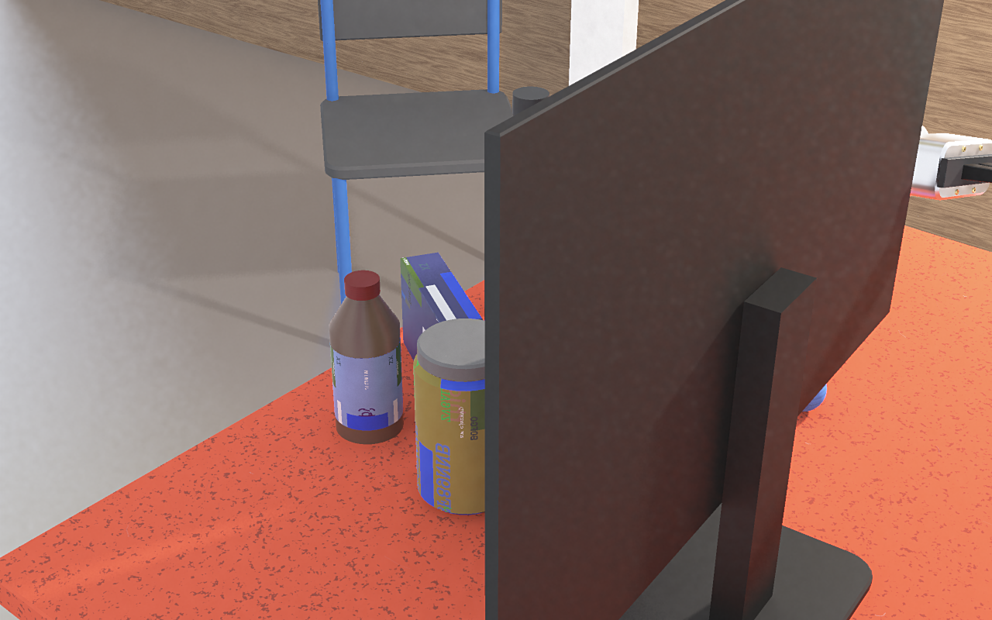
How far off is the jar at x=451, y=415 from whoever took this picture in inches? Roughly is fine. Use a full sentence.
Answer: The distance between the lens and the jar at x=451, y=415 is 41 in.
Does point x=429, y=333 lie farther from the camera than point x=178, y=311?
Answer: no
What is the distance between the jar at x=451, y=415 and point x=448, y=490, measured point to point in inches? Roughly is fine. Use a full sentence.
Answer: In the real scene, the jar at x=451, y=415 and point x=448, y=490 are separated by 3 in, point to point.
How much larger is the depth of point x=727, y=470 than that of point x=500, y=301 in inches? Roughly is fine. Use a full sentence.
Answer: Subtracting the depth of point x=500, y=301 from that of point x=727, y=470 gives 12 in.
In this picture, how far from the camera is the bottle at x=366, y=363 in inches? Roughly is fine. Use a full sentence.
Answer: The bottle at x=366, y=363 lies at roughly 45 in from the camera.
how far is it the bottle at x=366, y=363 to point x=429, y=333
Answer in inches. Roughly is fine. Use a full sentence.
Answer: Between the bottle at x=366, y=363 and point x=429, y=333, the distance is 4 in.
